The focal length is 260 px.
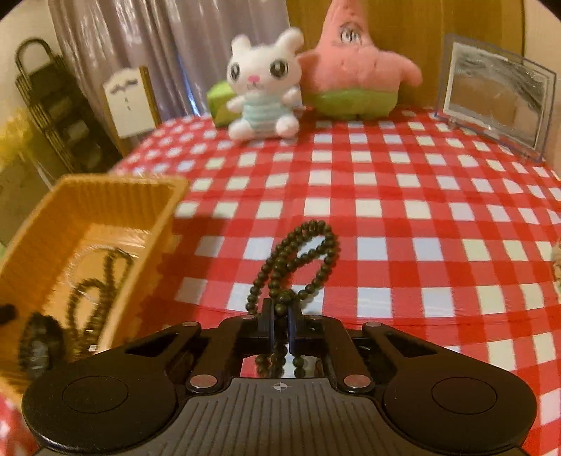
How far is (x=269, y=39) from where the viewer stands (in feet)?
3.429

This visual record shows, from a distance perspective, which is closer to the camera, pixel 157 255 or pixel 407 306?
pixel 407 306

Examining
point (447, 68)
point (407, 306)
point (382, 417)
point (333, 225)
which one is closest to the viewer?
point (382, 417)

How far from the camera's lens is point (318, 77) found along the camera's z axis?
35.5cm

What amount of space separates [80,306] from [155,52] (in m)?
1.569

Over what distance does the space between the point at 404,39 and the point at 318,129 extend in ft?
0.889

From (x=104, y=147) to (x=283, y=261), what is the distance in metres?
2.306

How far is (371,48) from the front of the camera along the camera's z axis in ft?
1.057

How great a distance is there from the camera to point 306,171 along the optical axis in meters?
0.333

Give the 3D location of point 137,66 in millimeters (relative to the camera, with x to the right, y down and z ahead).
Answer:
(-904, -1110, 1192)

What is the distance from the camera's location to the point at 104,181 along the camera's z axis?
261 millimetres

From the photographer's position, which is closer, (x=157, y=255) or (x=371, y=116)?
(x=157, y=255)

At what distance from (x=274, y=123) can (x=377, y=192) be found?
0.666 feet

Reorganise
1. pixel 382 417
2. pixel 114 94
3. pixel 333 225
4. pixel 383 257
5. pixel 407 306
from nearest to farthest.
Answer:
pixel 382 417 < pixel 407 306 < pixel 383 257 < pixel 333 225 < pixel 114 94

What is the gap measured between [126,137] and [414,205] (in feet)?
5.882

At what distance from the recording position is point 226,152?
1.335 ft

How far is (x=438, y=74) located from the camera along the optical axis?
0.375m

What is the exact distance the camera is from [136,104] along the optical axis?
113.6 centimetres

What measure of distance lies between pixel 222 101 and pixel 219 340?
0.468 meters

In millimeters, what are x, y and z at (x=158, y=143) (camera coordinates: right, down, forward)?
(-265, -214, 497)

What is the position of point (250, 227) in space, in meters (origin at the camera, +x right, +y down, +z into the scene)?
(-0.032, -0.016, 0.281)

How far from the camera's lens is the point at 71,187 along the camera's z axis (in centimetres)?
26.7

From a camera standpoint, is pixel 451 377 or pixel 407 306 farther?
pixel 407 306
